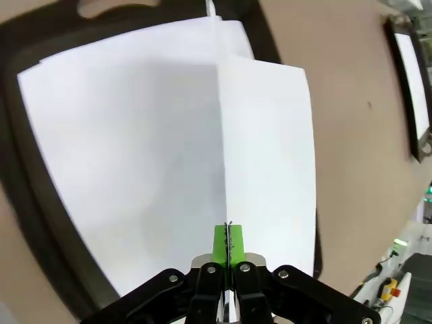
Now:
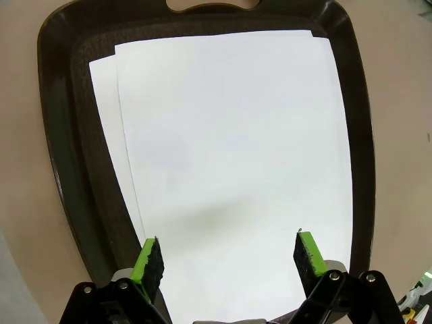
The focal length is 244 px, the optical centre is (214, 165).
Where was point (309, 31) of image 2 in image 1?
[218, 16]
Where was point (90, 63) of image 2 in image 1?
[18, 76]
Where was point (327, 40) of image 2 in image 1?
[239, 22]
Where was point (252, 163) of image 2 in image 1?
[172, 144]
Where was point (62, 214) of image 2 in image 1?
[12, 215]
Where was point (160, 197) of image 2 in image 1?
[91, 187]
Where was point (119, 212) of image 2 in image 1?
[58, 206]
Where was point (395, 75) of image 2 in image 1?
[320, 46]
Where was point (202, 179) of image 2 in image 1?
[126, 165]
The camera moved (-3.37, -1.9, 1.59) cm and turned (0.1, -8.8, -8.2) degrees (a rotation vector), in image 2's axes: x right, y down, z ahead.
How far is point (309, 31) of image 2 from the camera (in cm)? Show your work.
Same point in image 1: (218, 16)
Lens distortion: too large to triangulate
Estimated depth ≈ 21.1 cm
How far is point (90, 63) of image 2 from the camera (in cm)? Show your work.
Same point in image 1: (18, 76)
Lens distortion: too large to triangulate
Estimated depth ≈ 16.2 cm
